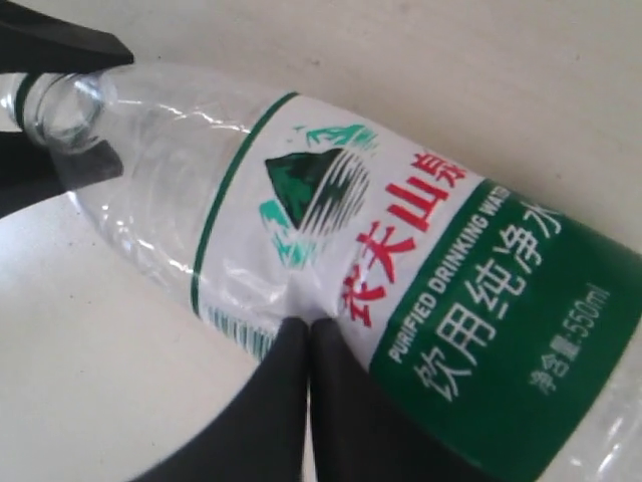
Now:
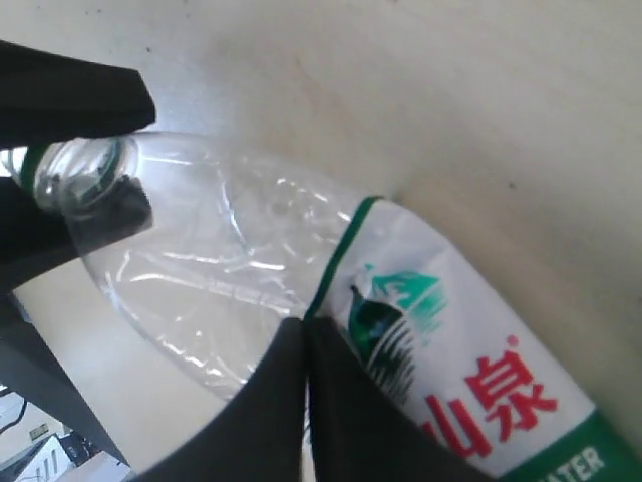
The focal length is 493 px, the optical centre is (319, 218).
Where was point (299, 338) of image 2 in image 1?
on the gripper
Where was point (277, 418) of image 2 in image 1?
on the gripper
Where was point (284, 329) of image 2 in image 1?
on the gripper
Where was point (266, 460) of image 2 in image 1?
on the gripper
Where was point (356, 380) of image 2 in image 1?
on the gripper
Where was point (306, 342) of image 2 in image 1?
on the gripper
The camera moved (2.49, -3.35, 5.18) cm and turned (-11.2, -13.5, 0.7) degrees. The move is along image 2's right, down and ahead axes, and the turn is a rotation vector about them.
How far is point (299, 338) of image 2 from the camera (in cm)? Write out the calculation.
Same point in image 1: it moves with the camera, so can't triangulate
Estimated depth ≈ 10.3 cm
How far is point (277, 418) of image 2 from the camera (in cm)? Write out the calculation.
Same point in image 1: it moves with the camera, so can't triangulate
Estimated depth ≈ 7.4 cm
